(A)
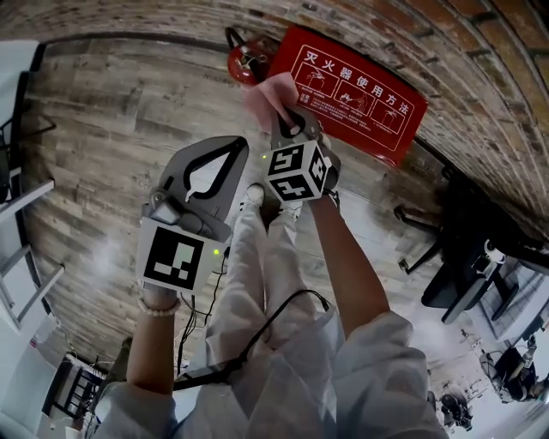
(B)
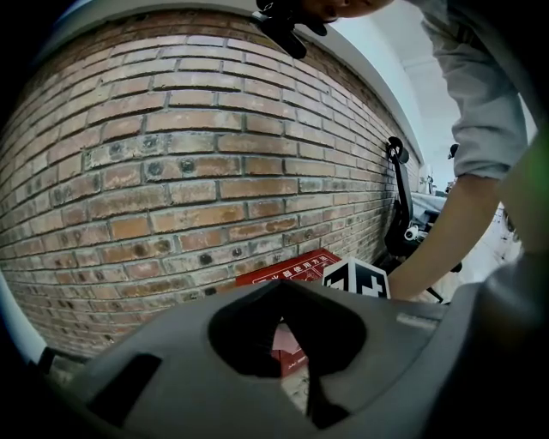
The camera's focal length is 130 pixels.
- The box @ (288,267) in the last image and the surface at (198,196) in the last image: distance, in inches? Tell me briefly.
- Roughly 13.0 inches.
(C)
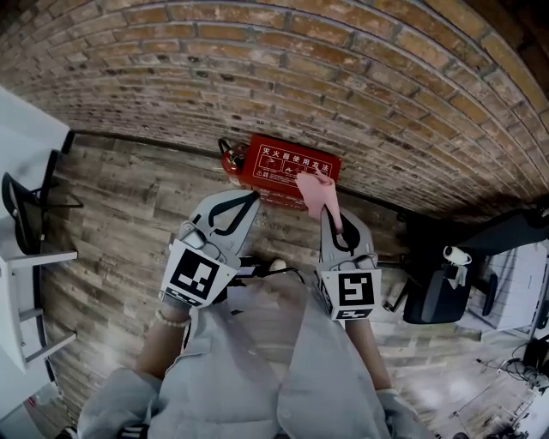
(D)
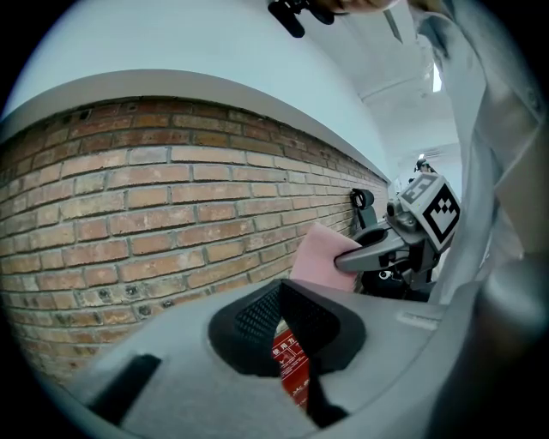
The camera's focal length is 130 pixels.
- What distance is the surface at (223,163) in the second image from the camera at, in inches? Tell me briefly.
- Roughly 11.4 inches from the viewpoint.
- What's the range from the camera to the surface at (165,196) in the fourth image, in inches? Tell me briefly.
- I'd estimate 10.8 inches.
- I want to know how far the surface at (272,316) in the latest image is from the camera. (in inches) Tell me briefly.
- Maybe 3.6 inches.
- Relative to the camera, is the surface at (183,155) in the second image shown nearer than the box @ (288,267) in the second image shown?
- Yes
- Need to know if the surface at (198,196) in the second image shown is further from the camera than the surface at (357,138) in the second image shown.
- No
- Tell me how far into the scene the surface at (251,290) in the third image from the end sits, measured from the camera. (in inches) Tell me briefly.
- Around 3.4 inches.
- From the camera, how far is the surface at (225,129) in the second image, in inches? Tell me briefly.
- Around 10.7 inches.
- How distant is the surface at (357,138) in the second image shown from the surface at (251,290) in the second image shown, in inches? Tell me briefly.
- 29.6 inches or so.
